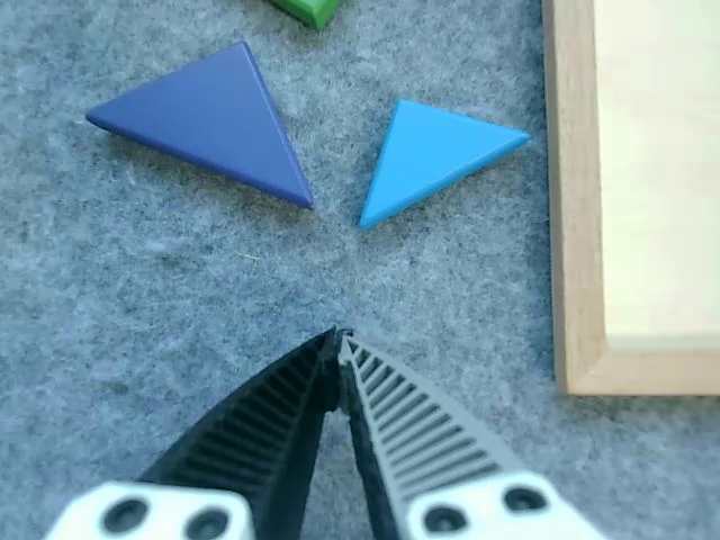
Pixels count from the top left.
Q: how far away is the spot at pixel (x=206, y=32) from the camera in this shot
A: 0.142 m.
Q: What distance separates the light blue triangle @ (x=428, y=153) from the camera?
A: 0.126 m.
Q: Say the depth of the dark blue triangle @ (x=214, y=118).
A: 0.130 m.
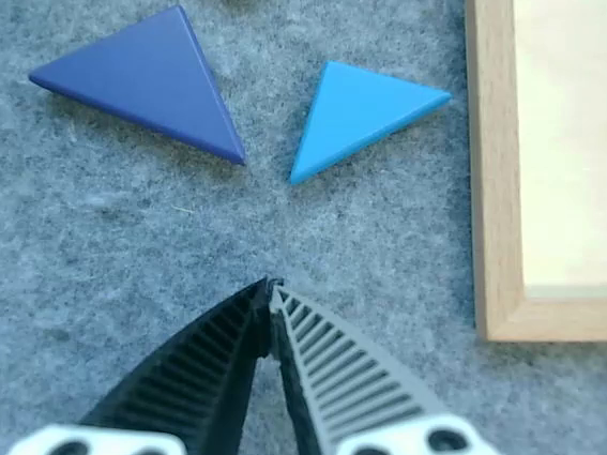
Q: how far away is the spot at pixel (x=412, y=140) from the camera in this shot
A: 0.134 m.
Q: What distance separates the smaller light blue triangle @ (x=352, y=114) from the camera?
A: 0.126 m.
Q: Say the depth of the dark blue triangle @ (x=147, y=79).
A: 0.129 m.
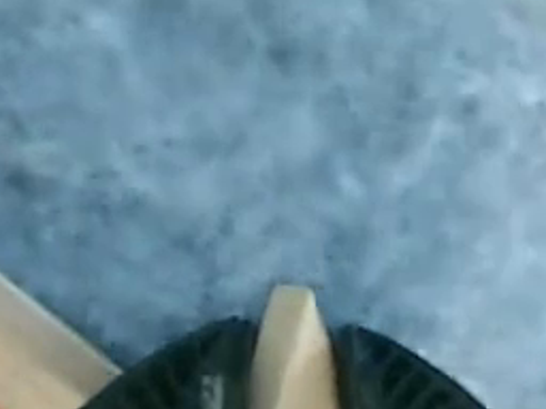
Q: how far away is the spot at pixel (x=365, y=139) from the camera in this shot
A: 0.108 m.
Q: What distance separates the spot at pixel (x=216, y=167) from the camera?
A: 0.111 m.
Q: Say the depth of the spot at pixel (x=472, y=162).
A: 0.108 m.
